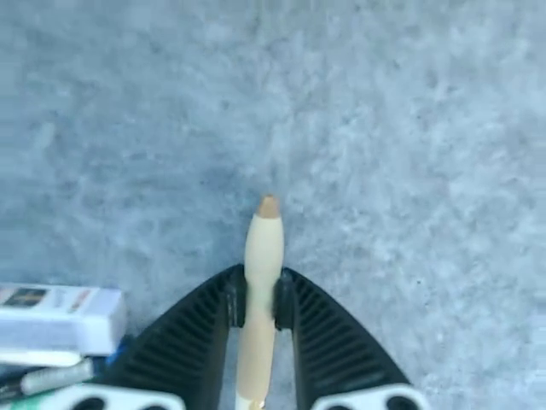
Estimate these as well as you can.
Operator: Could you estimate how far the pencil seen at (263, 240) is from the camera?
Robot: 117 millimeters
Operator: Could you estimate how far point (335, 319) is from the camera?
Robot: 100 millimeters
Operator: Could you estimate how far point (374, 327) is from the camera?
Robot: 141 millimeters
Operator: Could you estimate how far point (230, 54) is from the camera?
Robot: 97 millimeters
Operator: Could you estimate how far point (217, 147) is from the camera?
Robot: 109 millimeters
Operator: Could you estimate how far point (207, 222) is from the camera?
Robot: 120 millimeters
Operator: Camera-to-point (450, 216) range?
Robot: 121 millimeters
